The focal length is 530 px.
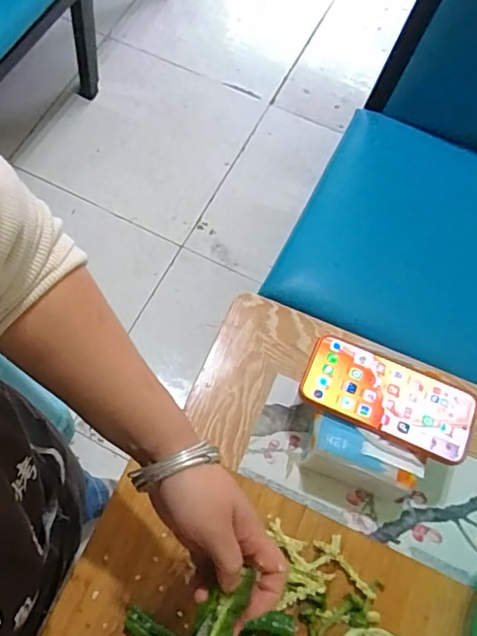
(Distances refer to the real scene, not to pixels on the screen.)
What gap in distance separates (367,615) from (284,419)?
0.650ft

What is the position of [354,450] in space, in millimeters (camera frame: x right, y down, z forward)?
(103, 128, 524)

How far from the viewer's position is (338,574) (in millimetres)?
497

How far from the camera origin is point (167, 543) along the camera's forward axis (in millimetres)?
484

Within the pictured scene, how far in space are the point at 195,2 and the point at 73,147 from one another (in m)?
0.73

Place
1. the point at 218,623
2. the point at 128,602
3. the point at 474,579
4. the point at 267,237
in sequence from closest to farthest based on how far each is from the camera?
the point at 218,623 < the point at 128,602 < the point at 474,579 < the point at 267,237

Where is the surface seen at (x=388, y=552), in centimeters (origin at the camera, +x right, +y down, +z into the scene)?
(13.4, 22.4, 52.1)

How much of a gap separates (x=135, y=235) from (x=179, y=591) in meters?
1.18

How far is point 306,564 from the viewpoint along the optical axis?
493 millimetres

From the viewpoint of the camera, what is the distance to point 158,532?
486 millimetres

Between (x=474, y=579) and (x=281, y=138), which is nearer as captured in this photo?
(x=474, y=579)

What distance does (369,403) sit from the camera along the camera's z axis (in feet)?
1.80

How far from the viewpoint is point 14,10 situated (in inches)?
58.31

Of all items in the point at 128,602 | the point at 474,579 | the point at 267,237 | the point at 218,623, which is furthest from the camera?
the point at 267,237

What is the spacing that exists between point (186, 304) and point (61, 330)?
3.642 ft

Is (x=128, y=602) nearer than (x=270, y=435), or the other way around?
(x=128, y=602)

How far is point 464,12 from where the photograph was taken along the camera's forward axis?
46.16 inches

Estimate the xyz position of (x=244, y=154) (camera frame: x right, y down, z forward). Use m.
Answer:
(-0.004, -0.483, 1.680)

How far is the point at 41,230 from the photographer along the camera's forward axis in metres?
0.34

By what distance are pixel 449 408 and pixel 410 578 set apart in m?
0.16

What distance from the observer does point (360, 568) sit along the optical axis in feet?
1.67

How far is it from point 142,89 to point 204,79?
206mm

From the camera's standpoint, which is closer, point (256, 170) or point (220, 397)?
point (220, 397)
